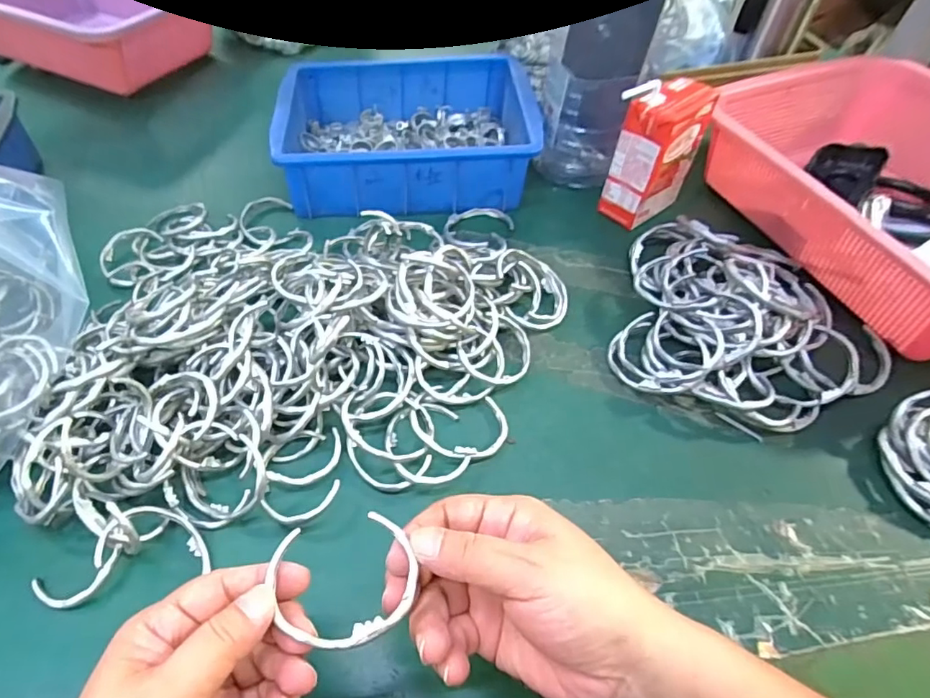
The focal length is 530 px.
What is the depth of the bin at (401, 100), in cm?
53.9
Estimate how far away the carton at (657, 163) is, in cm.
47.1
